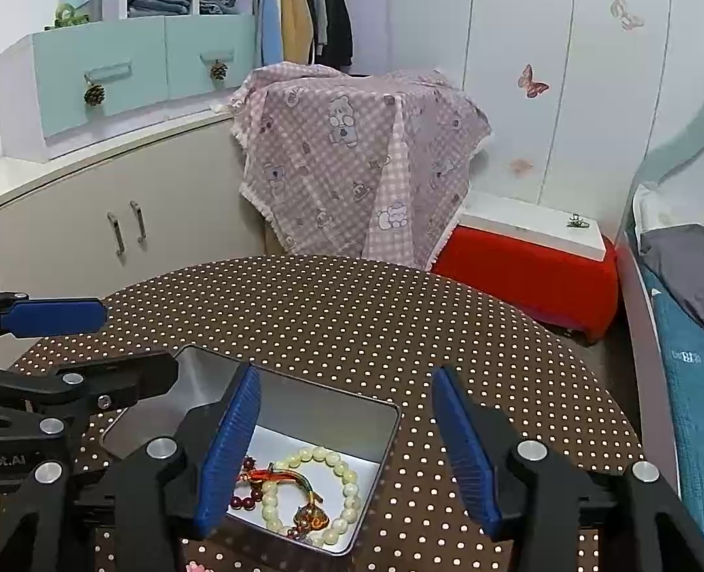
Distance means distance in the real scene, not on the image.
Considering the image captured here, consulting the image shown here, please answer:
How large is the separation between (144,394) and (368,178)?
0.92m

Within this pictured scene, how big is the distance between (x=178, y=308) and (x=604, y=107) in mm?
1559

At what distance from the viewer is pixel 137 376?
127mm

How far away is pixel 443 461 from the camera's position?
25.3 centimetres

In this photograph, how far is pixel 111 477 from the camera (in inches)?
2.69

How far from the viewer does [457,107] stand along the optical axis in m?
1.21

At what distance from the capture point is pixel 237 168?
1098mm

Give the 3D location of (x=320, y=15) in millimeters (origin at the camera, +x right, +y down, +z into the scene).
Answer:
(-106, -951, 1192)

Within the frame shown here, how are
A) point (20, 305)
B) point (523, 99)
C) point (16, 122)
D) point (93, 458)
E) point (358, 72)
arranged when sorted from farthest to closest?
point (358, 72), point (523, 99), point (16, 122), point (93, 458), point (20, 305)

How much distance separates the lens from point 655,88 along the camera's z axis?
3.463 feet

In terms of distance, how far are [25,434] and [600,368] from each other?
1564mm

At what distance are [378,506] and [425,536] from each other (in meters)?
0.04

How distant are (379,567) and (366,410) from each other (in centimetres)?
9.6

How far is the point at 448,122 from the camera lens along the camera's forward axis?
1187mm

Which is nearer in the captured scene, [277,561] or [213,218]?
[277,561]

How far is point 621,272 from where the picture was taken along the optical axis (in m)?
1.25

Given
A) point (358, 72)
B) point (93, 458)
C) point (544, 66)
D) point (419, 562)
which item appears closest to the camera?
point (419, 562)

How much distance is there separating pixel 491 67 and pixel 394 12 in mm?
447

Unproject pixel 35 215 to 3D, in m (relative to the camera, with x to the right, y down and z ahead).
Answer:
(-0.601, -0.128, 0.586)

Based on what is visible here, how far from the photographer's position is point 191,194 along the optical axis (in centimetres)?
96.4

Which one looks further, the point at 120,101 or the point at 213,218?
the point at 213,218

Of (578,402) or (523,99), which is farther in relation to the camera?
(523,99)

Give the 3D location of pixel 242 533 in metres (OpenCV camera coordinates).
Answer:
(-0.050, 0.116, 0.158)
